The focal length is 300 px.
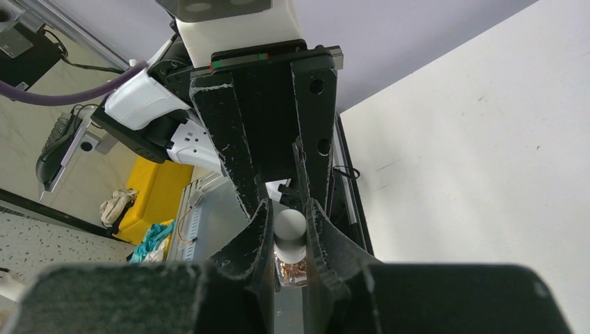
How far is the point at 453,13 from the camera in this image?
0.600 m

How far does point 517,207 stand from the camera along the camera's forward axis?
396 mm

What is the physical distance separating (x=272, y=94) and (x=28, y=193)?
8.207ft

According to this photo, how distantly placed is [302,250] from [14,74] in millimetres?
647

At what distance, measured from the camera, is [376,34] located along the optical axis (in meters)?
0.628

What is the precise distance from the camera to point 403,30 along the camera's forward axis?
62.3 cm

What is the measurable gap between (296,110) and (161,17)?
55.0cm

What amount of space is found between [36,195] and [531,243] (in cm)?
258.3

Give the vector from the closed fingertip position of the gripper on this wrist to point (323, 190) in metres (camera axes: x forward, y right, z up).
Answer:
(0.020, 0.017, 0.006)

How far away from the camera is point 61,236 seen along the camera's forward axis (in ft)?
6.706

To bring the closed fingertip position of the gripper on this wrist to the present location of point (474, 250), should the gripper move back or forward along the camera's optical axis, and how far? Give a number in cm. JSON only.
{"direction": "forward", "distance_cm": 24.9}

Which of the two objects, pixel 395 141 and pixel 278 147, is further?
pixel 395 141

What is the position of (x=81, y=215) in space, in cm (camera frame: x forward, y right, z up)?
(216.2, -155.9, -33.3)

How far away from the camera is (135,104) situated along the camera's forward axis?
36.1 cm

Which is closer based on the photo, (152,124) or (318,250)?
(318,250)

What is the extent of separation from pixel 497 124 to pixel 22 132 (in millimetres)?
2712

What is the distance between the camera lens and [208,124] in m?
0.150

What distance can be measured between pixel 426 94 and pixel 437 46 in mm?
141

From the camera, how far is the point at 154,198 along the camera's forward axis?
2.213 metres

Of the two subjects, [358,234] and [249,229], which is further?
[358,234]

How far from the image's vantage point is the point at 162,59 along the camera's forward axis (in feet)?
0.941

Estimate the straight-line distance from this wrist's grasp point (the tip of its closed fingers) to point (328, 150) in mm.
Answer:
37

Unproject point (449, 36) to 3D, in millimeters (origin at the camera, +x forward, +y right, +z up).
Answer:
(632, 327, 282)

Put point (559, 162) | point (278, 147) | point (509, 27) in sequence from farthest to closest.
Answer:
point (509, 27) → point (559, 162) → point (278, 147)

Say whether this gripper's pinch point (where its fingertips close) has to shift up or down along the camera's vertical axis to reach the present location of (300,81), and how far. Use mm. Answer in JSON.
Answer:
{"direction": "up", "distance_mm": 60}

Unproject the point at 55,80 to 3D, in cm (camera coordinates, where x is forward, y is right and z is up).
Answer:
(224.2, -181.3, 67.3)

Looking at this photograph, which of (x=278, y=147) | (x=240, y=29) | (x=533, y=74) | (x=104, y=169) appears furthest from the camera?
(x=104, y=169)
